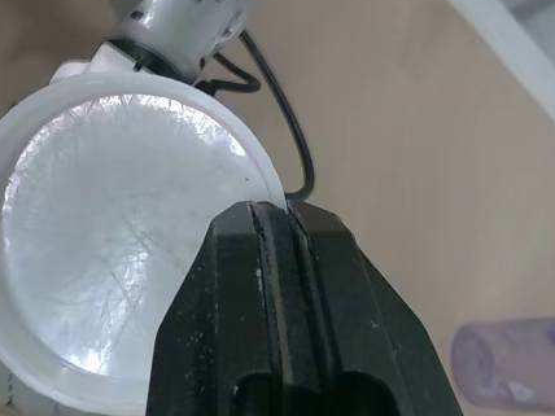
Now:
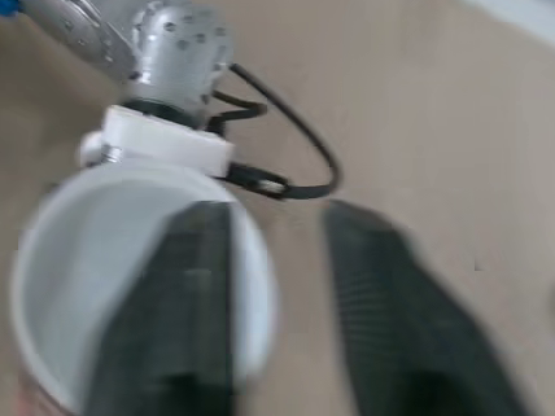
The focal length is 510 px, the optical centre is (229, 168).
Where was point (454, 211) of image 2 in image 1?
[398, 236]
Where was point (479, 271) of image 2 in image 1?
hidden
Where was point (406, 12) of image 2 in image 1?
[417, 23]
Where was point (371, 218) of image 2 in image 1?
on the gripper
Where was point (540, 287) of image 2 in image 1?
[448, 326]
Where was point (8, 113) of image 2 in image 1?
out of view
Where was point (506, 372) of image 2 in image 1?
on the gripper
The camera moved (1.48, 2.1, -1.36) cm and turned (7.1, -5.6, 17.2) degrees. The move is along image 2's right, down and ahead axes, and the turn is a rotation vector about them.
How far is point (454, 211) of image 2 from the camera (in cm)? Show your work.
In image 1: (398, 236)
Lens distortion: small
Without the rotation = (398, 236) rotated by (-7.1, 5.6, -17.2) degrees = (482, 240)
Parallax in y = 240 - 211 = 29 px
Pixels from centre = 240 - 168 = 72 px
Depth = (focal length · move down - pixels from centre · move ahead) / parallax = (510 · 2.1 - 72 · (-1.36)) / 29 = (1071 - (-97.92)) / 29 = 1168.92 / 29 = 40.3 cm
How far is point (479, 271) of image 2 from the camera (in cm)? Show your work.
In image 1: hidden, so can't triangulate
Estimated depth ≈ 37.7 cm
